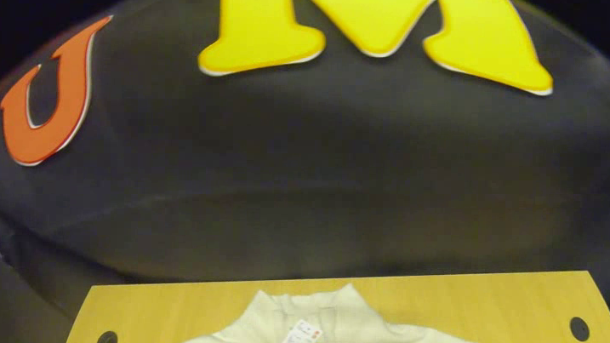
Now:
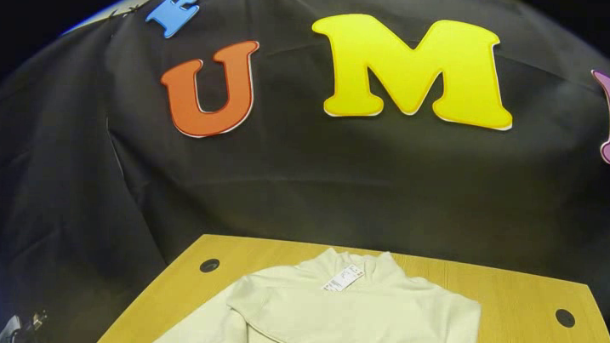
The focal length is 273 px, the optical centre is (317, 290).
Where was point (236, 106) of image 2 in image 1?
[69, 105]
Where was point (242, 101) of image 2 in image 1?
[76, 95]
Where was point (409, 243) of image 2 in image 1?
[380, 261]
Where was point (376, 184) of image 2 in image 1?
[318, 185]
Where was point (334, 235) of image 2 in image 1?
[265, 266]
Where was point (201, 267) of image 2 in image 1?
out of view
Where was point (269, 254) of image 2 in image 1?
[176, 314]
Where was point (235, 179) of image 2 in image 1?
[96, 212]
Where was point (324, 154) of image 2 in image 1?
[216, 146]
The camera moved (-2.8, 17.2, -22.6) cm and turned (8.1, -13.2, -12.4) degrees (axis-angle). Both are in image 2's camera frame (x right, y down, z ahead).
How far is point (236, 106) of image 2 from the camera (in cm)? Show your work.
Same point in image 1: (69, 105)
Lens distortion: too large to triangulate
Estimated depth ≈ 48.1 cm
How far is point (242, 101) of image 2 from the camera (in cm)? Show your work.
Same point in image 1: (76, 95)
Lens distortion: too large to triangulate
Estimated depth ≈ 46.7 cm
